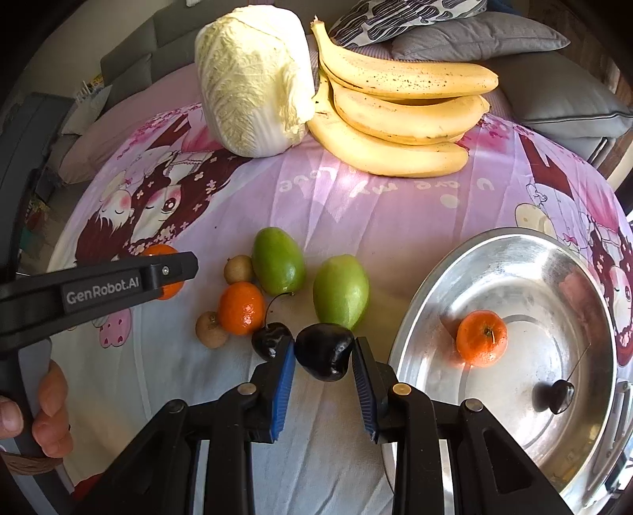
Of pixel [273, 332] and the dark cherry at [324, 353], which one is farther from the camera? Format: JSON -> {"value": "pixel [273, 332]"}
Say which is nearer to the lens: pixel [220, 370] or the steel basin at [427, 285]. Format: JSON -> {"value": "steel basin at [427, 285]"}
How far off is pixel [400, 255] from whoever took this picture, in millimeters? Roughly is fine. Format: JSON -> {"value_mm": 175}
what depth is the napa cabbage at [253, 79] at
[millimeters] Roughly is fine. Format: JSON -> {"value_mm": 132}
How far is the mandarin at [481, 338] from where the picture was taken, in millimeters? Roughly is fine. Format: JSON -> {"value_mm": 121}
